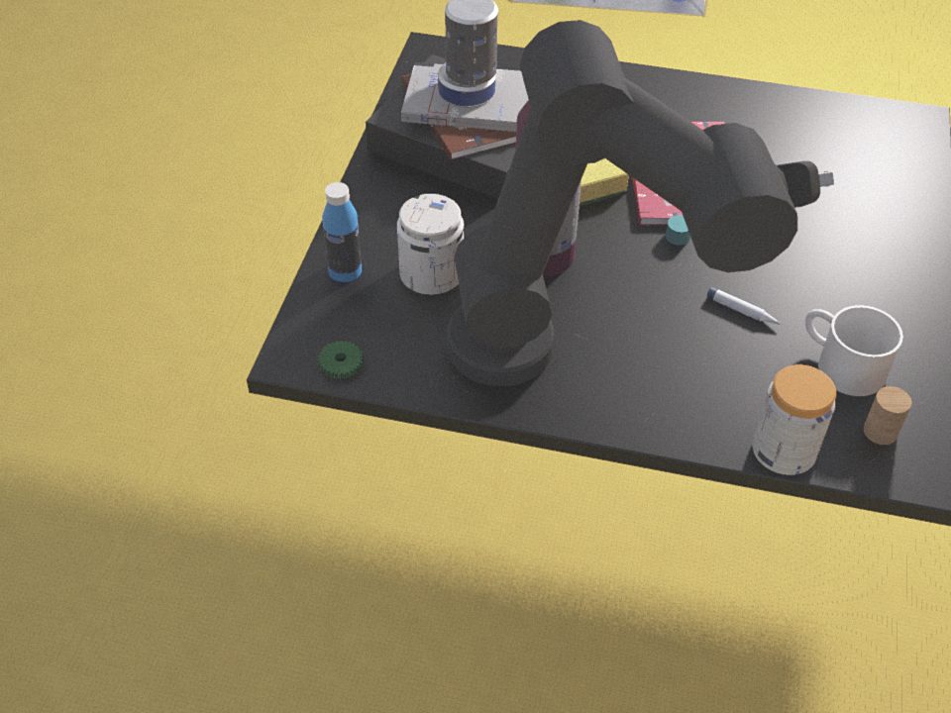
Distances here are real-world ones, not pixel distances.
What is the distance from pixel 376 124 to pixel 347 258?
27.5 cm

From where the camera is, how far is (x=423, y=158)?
1.786 meters

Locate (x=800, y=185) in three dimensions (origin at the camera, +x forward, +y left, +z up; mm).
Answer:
(1316, -355, 186)

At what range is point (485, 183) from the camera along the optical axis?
1755 mm

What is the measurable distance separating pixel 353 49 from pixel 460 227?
5.910 ft

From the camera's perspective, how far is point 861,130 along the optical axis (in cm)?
187.7

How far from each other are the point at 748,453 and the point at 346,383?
50.5 centimetres

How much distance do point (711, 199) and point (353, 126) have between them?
195.2cm

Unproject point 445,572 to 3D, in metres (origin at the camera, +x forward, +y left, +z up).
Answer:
(2.167, 0.054, -0.388)

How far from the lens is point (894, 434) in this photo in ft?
4.779

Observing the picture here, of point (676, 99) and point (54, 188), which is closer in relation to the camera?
point (676, 99)

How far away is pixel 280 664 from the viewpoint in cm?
204.6

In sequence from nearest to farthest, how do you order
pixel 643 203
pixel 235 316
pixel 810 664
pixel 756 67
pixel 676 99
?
pixel 643 203
pixel 676 99
pixel 810 664
pixel 235 316
pixel 756 67

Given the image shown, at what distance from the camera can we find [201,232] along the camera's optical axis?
275.4cm

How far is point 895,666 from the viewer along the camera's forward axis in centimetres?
205.1

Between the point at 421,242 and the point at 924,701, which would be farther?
the point at 924,701

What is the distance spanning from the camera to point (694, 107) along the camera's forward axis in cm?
191.3
